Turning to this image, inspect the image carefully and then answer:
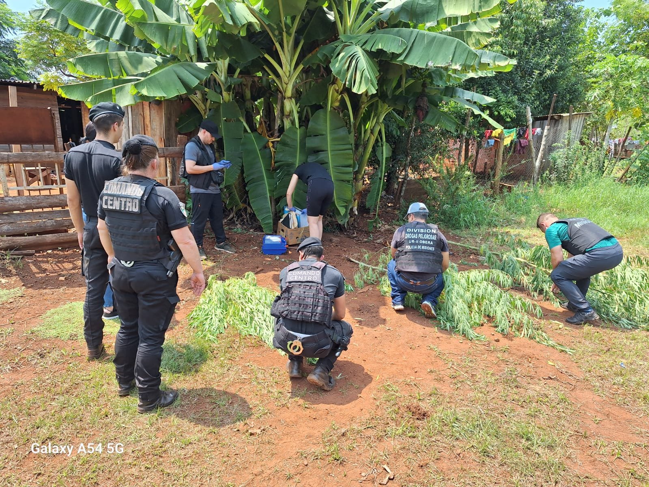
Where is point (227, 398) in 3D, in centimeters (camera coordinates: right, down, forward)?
(-79, 127, 341)

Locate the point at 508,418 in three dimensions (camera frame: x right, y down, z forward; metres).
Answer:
(1.44, 1.38, 3.27)

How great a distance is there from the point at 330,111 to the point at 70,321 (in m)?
5.02

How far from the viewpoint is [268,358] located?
13.2 feet

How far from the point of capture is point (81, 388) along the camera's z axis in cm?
342

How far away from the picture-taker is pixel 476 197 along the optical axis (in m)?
9.92

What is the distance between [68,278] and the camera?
5562 millimetres

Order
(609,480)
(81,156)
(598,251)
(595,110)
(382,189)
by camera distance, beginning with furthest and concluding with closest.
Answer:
(595,110) → (382,189) → (598,251) → (81,156) → (609,480)

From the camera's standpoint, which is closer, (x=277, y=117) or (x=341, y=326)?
(x=341, y=326)

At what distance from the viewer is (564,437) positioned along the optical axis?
10.2ft

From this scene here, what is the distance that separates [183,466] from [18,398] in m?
1.61

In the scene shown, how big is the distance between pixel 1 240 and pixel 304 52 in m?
5.53

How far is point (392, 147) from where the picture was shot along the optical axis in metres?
10.0

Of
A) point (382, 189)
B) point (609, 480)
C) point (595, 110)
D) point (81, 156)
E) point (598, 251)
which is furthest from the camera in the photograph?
point (595, 110)

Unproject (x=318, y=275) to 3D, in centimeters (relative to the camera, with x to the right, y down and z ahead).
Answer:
(-5, 26, 341)

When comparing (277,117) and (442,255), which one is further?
(277,117)

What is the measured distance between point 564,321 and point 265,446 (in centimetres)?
401

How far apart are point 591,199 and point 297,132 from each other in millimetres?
7768

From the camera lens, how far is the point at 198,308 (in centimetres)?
461

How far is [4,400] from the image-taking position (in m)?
3.24

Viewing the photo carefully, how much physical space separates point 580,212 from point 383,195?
466 centimetres

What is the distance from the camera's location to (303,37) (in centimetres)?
684

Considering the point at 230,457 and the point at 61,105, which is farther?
the point at 61,105
